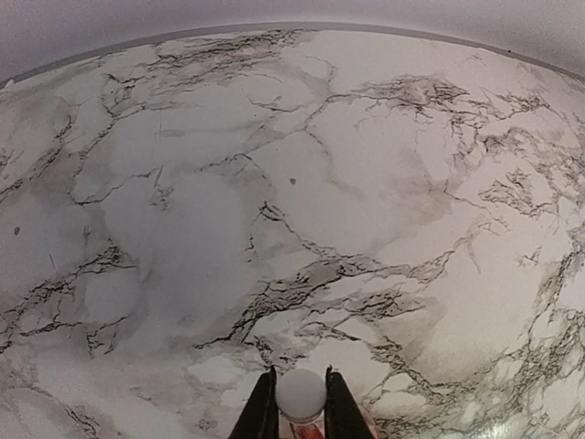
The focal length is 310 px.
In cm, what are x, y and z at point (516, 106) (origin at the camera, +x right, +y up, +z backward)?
(21.4, 11.6, -23.4)

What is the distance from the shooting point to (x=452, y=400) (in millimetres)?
151

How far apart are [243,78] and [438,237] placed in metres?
0.16

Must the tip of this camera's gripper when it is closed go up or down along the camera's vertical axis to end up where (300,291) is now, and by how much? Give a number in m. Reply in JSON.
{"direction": "up", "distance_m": 0.019}

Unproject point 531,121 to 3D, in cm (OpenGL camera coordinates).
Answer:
(23.1, 10.3, -23.3)

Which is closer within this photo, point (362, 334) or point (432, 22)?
point (362, 334)

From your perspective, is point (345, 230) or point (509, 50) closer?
point (345, 230)

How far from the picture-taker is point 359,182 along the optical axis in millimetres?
180

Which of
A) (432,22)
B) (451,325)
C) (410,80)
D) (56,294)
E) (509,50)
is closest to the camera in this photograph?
(56,294)

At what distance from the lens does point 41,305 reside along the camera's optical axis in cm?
13.0

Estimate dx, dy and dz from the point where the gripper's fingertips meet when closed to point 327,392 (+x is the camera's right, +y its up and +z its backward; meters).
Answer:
(0.007, 0.008, 0.017)

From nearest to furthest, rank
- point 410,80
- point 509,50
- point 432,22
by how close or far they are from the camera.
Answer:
point 410,80, point 432,22, point 509,50

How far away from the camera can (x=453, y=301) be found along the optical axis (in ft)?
0.55

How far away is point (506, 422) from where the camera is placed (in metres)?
0.15

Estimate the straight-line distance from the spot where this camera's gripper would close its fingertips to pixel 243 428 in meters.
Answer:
0.04

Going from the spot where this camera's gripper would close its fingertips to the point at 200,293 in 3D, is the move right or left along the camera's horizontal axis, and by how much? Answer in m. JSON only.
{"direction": "left", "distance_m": 0.050}

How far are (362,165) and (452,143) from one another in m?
0.08

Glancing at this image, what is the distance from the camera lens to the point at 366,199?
17.7 cm

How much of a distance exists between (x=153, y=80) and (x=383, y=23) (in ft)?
0.70

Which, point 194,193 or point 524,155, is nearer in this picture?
point 194,193

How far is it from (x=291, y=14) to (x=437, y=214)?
20.3cm

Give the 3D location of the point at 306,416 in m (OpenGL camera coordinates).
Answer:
(0.002, -0.049, -0.069)

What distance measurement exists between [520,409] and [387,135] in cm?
21.9

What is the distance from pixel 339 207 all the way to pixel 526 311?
15.9cm

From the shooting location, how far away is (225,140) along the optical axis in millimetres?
175

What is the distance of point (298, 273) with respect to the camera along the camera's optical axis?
16.0 cm

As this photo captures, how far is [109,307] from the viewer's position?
0.14 metres
